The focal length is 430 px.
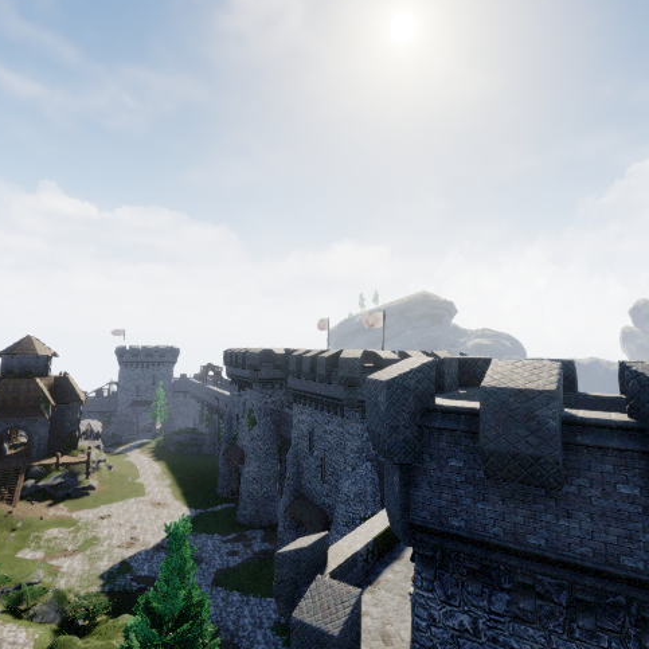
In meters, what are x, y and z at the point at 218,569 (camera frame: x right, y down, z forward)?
(-8.40, 19.41, 35.03)

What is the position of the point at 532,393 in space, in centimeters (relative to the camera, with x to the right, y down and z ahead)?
(387, 128, 802)

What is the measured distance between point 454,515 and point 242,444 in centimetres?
4204

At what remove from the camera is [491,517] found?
8788mm

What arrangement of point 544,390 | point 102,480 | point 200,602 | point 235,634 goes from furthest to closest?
point 102,480
point 235,634
point 200,602
point 544,390

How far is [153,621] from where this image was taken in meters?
15.1

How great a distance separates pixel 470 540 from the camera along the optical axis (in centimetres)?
899

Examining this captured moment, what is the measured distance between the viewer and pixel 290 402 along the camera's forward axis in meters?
55.9

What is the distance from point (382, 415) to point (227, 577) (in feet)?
102

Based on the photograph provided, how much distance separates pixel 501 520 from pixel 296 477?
27.8 metres

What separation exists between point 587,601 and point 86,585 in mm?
34778

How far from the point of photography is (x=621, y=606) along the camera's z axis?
26.2ft

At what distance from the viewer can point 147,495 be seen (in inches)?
1993

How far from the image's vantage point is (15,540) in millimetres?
38254

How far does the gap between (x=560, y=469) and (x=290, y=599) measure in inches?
391

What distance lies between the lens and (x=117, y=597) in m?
30.3

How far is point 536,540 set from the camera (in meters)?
8.33

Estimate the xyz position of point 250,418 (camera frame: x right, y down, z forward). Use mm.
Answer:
(-7844, 10058, 46311)

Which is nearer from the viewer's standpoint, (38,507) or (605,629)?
(605,629)

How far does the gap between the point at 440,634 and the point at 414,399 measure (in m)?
5.14

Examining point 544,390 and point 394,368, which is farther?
point 394,368

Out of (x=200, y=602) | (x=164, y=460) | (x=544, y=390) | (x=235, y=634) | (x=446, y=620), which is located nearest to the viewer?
(x=544, y=390)

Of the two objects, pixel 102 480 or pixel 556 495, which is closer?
pixel 556 495
